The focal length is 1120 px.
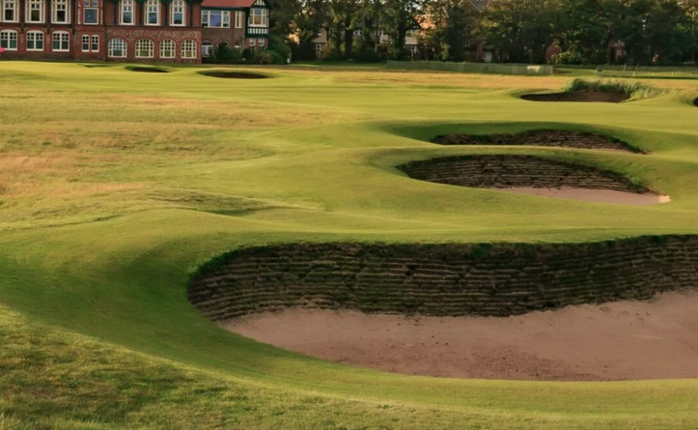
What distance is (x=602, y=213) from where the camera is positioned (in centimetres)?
2361

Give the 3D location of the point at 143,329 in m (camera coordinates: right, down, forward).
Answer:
(-2.46, 1.36, 13.38)

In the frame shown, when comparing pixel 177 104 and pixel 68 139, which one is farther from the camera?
pixel 177 104

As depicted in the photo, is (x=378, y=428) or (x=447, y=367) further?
(x=447, y=367)

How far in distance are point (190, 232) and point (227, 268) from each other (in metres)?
1.49

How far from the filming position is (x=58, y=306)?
13281mm

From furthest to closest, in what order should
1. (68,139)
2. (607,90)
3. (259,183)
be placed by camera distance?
(607,90) → (68,139) → (259,183)

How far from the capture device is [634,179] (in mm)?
30174

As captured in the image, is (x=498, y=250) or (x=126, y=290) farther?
(x=498, y=250)

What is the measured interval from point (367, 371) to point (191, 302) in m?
3.55

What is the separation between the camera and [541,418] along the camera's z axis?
9995mm

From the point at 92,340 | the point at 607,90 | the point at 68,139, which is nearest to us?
the point at 92,340

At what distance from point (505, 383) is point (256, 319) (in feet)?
15.5

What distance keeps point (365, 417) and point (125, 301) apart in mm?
5631

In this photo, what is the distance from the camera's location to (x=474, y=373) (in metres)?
15.2

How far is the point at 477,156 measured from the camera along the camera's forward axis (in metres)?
30.7

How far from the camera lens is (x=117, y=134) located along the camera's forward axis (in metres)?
37.3

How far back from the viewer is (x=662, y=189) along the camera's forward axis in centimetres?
2947

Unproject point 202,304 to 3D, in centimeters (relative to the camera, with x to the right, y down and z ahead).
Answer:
(-206, 126, 1570)

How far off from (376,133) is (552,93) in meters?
30.3

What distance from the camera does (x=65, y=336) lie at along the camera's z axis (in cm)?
1127

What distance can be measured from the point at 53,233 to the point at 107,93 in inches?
1649

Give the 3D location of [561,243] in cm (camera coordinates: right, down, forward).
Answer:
(351, 48, 1852)
